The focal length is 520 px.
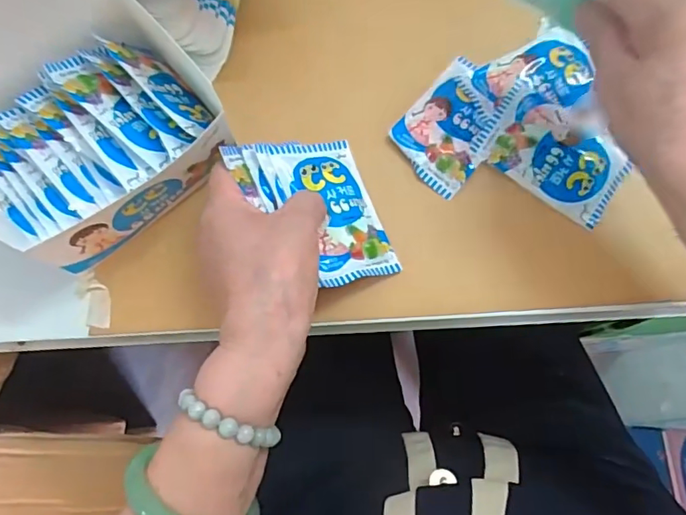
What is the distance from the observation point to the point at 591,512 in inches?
13.20

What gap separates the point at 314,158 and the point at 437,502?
234 mm

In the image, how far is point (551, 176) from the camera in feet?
1.197

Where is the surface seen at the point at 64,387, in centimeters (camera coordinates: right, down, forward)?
(-54.3, 25.4, 100.4)

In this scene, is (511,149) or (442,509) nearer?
(442,509)

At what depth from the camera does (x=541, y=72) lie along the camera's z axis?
38.0 cm

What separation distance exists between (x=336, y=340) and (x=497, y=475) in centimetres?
24.0

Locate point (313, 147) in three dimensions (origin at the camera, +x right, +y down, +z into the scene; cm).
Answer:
(-2.1, -7.7, 36.0)

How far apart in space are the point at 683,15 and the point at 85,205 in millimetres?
344

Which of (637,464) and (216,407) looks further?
(637,464)

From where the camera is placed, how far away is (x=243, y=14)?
407mm

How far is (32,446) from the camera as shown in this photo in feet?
1.472

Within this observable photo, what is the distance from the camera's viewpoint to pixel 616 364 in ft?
3.064

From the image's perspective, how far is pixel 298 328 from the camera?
0.889ft

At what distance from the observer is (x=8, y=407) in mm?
932

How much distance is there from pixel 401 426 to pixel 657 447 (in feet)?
1.397

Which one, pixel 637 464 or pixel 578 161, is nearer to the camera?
pixel 578 161

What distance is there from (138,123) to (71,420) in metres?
0.897

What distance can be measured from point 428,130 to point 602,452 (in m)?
0.324

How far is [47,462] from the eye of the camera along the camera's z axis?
459mm

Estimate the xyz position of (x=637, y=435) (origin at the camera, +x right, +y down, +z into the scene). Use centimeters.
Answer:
(43.7, 26.4, 76.4)

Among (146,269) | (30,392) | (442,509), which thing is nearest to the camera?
(442,509)

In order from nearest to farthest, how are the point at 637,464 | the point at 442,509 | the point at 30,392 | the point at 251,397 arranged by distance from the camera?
the point at 251,397 < the point at 442,509 < the point at 637,464 < the point at 30,392
